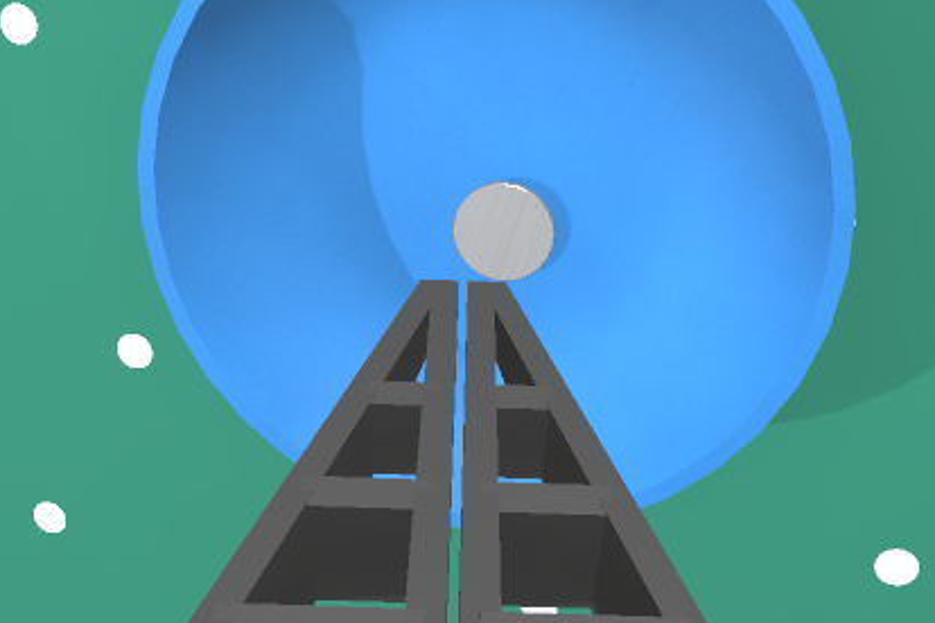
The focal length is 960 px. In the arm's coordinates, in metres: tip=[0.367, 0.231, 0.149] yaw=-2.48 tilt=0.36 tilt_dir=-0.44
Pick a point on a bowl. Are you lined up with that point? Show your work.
Bowl: pixel (473, 77)
Where the gripper would land: (523, 174)
Gap right in the picture ≈ -0.010 m
Gap up in the picture ≈ 0.017 m
Picture right, in the arm's axes = (cos(yaw), sin(yaw)) = (cos(-2.48), sin(-2.48)) = (-0.789, -0.614)
Picture up, in the arm's axes = (-sin(yaw), cos(yaw)) = (0.614, -0.789)
Move = gap right × picture right + gap up × picture up = -0.010 × (-0.789, -0.614) + 0.017 × (0.614, -0.789) = (0.018, -0.007) m
New position = tip + move = (0.367, 0.231) + (0.018, -0.007) = (0.385, 0.224) m
Distance to move = √(0.018² + (-0.007)²) = 0.019 m
Lined up (within 0.02 m)? 0.019 < 0.02, so yes
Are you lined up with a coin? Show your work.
Coin: pixel (504, 231)
Where the gripper would land: (523, 174)
Gap right in the picture ≈ -0.003 m
Gap up in the picture ≈ -0.010 m
Picture right, in the arm's axes = (cos(yaw), sin(yaw)) = (cos(-2.48), sin(-2.48)) = (-0.789, -0.614)
Picture up, in the arm's axes = (-sin(yaw), cos(yaw)) = (0.614, -0.789)
Move = gap right × picture right + gap up × picture up = -0.003 × (-0.789, -0.614) + (-0.010) × (0.614, -0.789) = (-0.004, 0.010) m
New position = tip + move = (0.367, 0.231) + (-0.004, 0.010) = (0.363, 0.241) m
Distance to move = √((-0.004)² + 0.010²) = 0.011 m
Lined up (within 0.02 m)? 0.011 < 0.02, so yes
